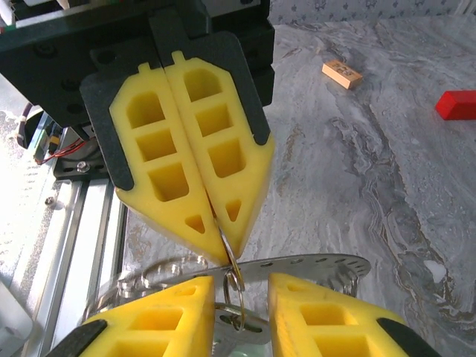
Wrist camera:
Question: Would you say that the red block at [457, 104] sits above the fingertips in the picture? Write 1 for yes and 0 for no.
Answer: 1.

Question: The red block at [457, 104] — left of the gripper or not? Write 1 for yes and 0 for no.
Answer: 0

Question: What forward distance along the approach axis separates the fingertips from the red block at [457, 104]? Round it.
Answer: Approx. 0.32 metres.

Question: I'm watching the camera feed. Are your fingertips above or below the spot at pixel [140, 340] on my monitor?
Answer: Above.

